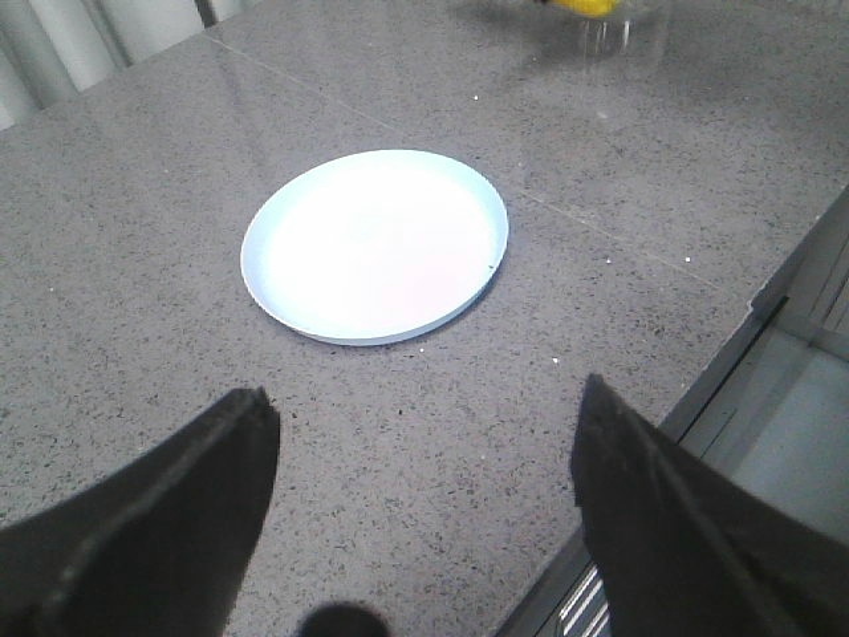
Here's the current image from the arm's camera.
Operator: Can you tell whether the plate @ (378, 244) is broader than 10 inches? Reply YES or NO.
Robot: NO
